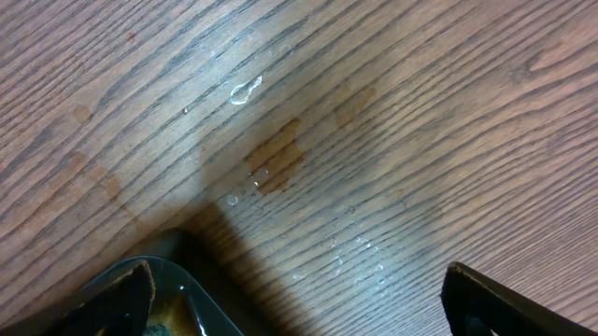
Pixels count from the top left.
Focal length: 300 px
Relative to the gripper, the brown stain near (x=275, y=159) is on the left.
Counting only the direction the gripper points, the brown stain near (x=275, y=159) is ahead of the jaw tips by 9 centimetres.
